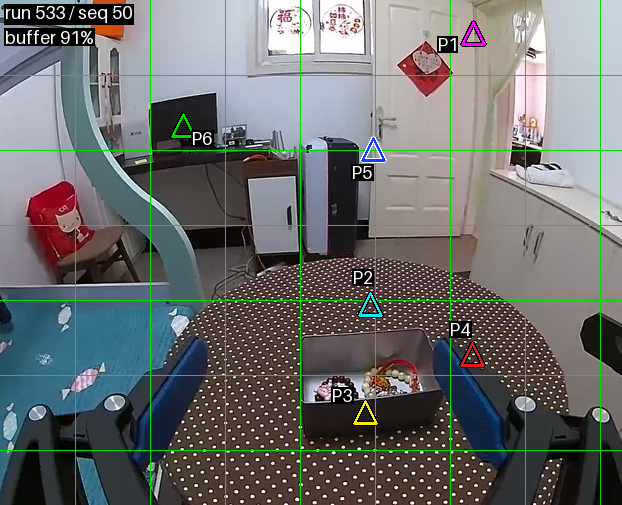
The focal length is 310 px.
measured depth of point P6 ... 194 centimetres.
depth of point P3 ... 26 centimetres.
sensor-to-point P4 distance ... 37 centimetres.
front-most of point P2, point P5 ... Point P2.
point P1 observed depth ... 170 centimetres.
